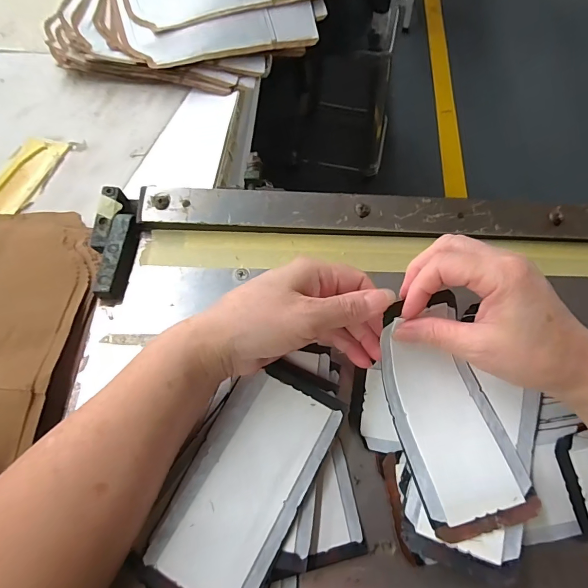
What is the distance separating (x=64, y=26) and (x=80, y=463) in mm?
762

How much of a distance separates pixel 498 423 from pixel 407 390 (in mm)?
66

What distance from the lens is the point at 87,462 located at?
0.20 meters

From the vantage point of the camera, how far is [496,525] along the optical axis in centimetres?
22.2

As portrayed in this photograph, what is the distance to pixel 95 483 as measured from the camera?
0.20 metres

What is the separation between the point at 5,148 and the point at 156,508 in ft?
2.05

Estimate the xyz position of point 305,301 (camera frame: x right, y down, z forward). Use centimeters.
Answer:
(0.8, 0.5, 23.0)

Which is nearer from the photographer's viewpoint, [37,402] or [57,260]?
[37,402]

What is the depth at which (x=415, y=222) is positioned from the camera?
1.150 ft

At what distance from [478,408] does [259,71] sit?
630 mm

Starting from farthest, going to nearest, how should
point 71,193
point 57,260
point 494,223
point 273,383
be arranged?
1. point 71,193
2. point 57,260
3. point 494,223
4. point 273,383

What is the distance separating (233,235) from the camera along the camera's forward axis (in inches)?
14.12

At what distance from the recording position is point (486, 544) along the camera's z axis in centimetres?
21.9

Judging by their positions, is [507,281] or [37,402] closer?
[507,281]

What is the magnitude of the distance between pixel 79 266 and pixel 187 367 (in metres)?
0.32

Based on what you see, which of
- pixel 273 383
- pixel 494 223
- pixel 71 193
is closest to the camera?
pixel 273 383

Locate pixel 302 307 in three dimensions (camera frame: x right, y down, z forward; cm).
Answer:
(0.6, 0.9, 22.7)

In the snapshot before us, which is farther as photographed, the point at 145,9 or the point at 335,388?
the point at 145,9

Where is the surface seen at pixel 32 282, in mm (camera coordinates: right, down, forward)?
(-283, -10, 436)

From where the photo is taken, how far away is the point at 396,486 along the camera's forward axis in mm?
250

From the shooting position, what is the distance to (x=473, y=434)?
0.25 metres

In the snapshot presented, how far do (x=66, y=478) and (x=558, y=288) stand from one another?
40.4 cm

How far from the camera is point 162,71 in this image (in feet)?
2.12
